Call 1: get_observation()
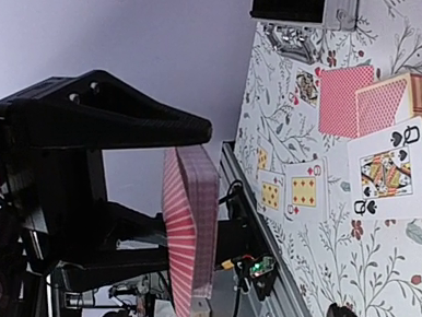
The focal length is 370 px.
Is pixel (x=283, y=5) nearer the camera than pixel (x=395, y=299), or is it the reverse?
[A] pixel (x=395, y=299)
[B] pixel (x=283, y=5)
[A] pixel (x=395, y=299)
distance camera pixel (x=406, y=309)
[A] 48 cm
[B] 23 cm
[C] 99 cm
[B] 23 cm
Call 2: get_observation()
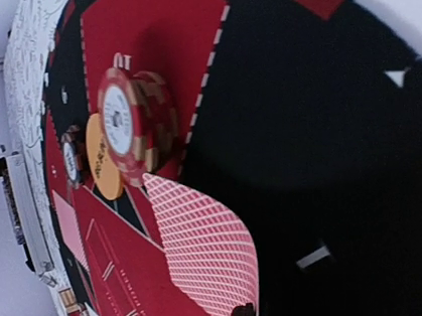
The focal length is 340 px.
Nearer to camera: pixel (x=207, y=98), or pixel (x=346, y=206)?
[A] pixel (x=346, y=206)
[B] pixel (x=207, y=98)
[A] pixel (x=346, y=206)
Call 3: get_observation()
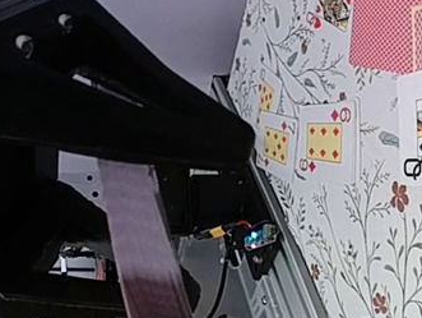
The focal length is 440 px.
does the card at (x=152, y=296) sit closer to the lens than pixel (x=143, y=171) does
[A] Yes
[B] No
[A] Yes
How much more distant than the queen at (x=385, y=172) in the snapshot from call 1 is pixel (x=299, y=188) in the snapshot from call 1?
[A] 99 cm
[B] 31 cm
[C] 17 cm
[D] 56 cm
[C] 17 cm
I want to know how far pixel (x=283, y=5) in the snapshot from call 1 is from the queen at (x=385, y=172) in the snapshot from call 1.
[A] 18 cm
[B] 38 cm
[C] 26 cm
[C] 26 cm
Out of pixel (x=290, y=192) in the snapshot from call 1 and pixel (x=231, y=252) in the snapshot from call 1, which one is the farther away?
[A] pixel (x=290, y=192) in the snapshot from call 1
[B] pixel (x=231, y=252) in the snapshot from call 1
[B] pixel (x=231, y=252) in the snapshot from call 1
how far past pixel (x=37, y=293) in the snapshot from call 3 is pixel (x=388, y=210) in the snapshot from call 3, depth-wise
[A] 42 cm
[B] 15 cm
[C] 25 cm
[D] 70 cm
[B] 15 cm
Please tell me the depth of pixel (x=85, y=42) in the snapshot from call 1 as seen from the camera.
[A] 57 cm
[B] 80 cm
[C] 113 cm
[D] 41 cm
[A] 57 cm
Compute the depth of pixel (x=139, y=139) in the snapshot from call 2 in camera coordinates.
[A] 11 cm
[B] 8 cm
[A] 11 cm
